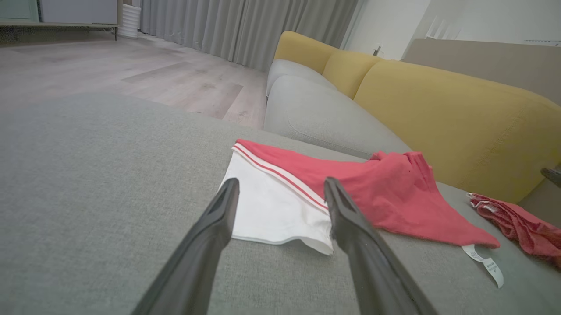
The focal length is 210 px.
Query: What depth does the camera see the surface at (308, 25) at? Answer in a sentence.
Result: The camera is 128.0in from the surface at (308, 25).
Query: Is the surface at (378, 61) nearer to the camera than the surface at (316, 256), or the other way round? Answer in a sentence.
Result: The surface at (316, 256) is the nearer one.
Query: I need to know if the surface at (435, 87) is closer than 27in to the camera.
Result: No
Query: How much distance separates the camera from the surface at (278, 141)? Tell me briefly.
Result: Estimated at 16.3in.
